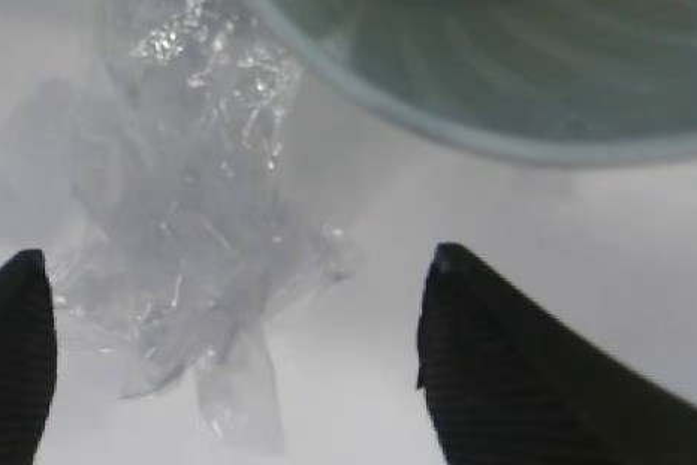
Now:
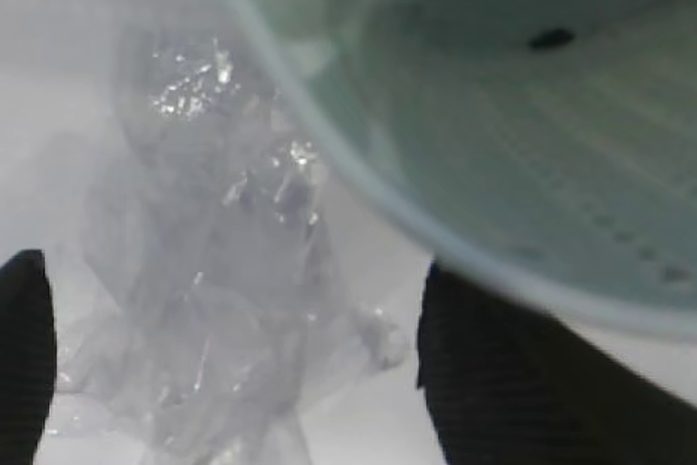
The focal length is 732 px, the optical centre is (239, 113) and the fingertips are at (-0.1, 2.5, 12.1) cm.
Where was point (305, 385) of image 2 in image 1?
[269, 298]
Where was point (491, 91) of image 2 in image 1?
[454, 14]
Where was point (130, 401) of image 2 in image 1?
[117, 316]
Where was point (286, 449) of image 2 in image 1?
[251, 353]
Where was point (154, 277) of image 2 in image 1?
[135, 206]
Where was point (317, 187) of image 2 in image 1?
[283, 118]
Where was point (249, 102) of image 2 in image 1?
[220, 43]
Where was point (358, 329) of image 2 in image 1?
[317, 247]
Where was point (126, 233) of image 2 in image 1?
[109, 168]
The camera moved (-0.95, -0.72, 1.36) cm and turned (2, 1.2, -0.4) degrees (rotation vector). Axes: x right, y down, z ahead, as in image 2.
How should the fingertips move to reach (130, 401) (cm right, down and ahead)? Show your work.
In image 1: (117, 316)
Lens distortion: small
With the camera's turn undone = (117, 316) rotated by (-2, -1.2, 0.4) degrees = (98, 344)
Disparity in y = 344 − 401 = -57 px
Pixels from centre = 344 − 113 = 231 px
Depth = (focal length × move down − pixels from centre × move ahead) ÷ disparity = (732 × (-0.72) − 231 × 1.36) ÷ (-57) = (-527.04 − 314.16) ÷ (-57) = -841.2 ÷ (-57) = 14.8 cm
Right of the camera = (x − centre x) × depth ÷ focal length = (130 − 239) × 14.8 ÷ 732 = -2.2 cm
Down from the camera = (y − centre y) × depth ÷ focal length = (401 − 113) × 14.8 ÷ 732 = 5.8 cm
Offset = (right, down, depth) − fingertips = (-2.2, 5.8, 14.8) − (-0.1, 2.5, 12.1) = (-2.1, 3.3, 2.7) cm
Between the fingers? no
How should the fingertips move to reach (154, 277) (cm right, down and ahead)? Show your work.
In image 1: (135, 206)
Lens distortion: small
With the camera's turn undone = (135, 206) rotated by (-2, -1.2, 0.4) degrees = (118, 232)
Disparity in y = 232 − 277 = -45 px
Pixels from centre = 232 − 113 = 119 px
Depth = (focal length × move down − pixels from centre × move ahead) ÷ disparity = (732 × (-0.72) − 119 × 1.36) ÷ (-45) = (-527.04 − 161.84) ÷ (-45) = -688.88 ÷ (-45) = 15.3 cm
Right of the camera = (x − centre x) × depth ÷ focal length = (154 − 239) × 15.3 ÷ 732 = -1.8 cm
Down from the camera = (y − centre y) × depth ÷ focal length = (277 − 113) × 15.3 ÷ 732 = 3.4 cm
Offset = (right, down, depth) − fingertips = (-1.8, 3.4, 15.3) − (-0.1, 2.5, 12.1) = (-1.7, 0.9, 3.2) cm
Between the fingers? no
